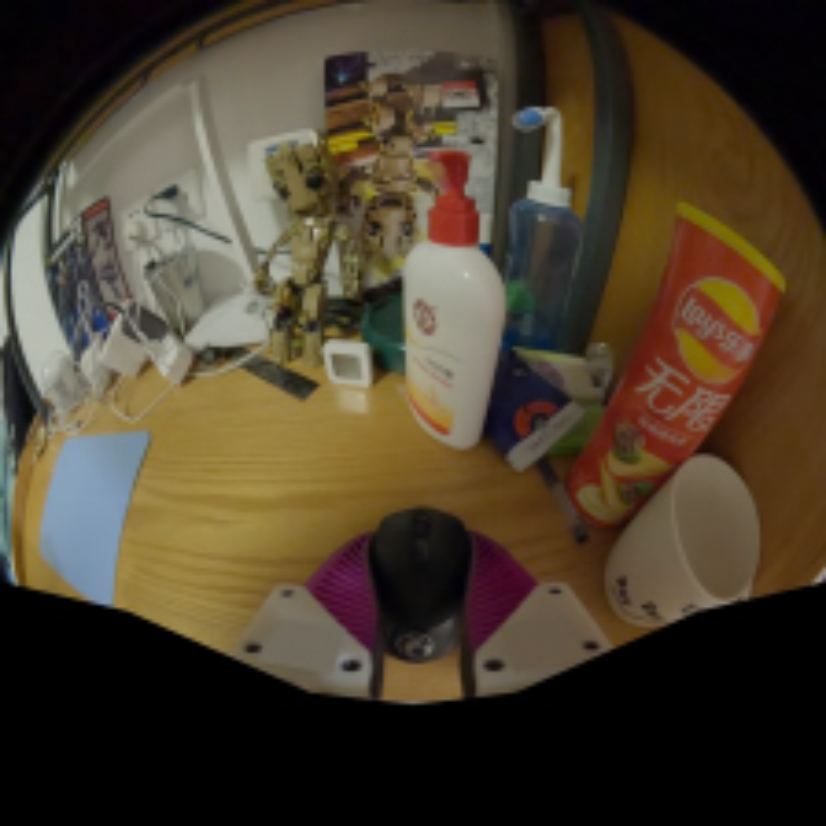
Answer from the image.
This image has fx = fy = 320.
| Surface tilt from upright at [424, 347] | 0° |
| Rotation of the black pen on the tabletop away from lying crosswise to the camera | 74° |
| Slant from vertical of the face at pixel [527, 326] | 1° |
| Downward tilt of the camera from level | 48° |
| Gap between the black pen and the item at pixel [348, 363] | 16.4cm |
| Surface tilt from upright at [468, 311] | 7° |
